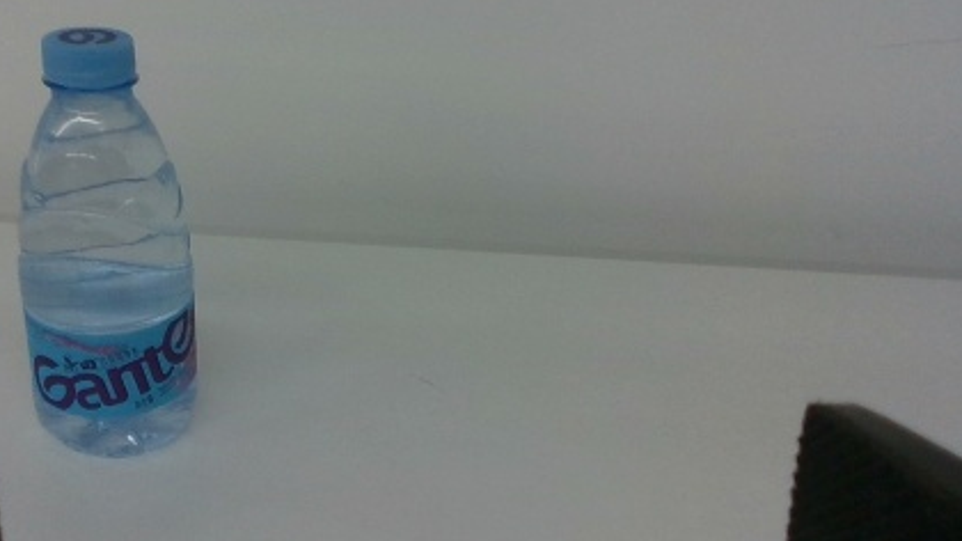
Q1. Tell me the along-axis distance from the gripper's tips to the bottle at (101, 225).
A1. 26.8 cm.

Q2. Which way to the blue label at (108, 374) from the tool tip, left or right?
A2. Left.

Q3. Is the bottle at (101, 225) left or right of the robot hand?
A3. Left.

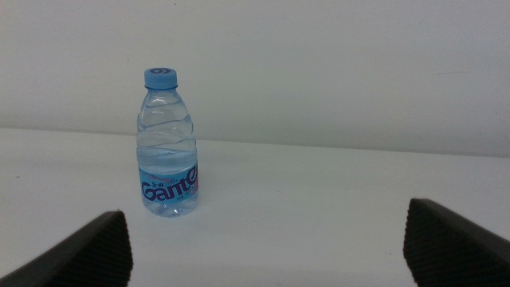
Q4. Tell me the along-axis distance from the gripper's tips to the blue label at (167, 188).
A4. 26.4 cm.

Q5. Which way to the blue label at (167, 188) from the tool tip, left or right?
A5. Left.

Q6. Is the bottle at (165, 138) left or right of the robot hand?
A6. Left.

